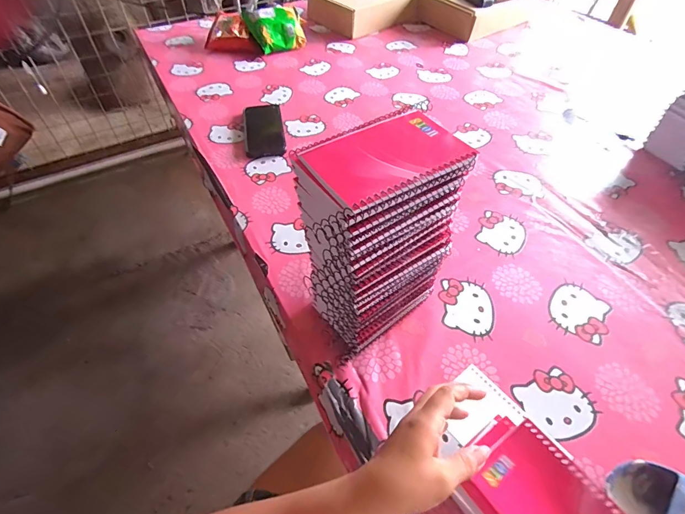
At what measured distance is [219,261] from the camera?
1624mm

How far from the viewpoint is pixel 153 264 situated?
5.390 feet

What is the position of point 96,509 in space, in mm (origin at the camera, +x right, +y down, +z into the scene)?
(-769, 790, 1160)

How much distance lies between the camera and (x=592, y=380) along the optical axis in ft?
1.468

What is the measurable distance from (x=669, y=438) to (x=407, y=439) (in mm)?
316

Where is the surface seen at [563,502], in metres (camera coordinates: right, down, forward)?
(0.189, 0.210, 0.326)

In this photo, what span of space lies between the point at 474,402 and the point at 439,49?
0.934 metres

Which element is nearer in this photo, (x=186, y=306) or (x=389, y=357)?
(x=389, y=357)

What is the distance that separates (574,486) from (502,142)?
2.005 feet

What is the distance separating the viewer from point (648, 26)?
1493 millimetres

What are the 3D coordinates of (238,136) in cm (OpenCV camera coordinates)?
(-20.6, -23.7, 74.6)

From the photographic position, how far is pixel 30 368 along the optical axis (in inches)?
52.81

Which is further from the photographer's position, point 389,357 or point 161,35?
point 161,35

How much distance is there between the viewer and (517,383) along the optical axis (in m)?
0.443

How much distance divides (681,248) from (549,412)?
37.4 cm

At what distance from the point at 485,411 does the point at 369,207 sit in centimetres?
27.6

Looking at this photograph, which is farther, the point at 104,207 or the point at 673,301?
the point at 104,207

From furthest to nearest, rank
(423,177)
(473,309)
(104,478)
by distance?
(104,478) > (473,309) > (423,177)

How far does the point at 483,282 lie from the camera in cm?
53.4

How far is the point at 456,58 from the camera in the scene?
0.978 m

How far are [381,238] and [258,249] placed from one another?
0.283m

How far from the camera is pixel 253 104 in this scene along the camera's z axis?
0.832m

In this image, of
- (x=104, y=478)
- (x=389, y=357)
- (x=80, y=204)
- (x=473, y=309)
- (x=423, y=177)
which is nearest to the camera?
(x=423, y=177)
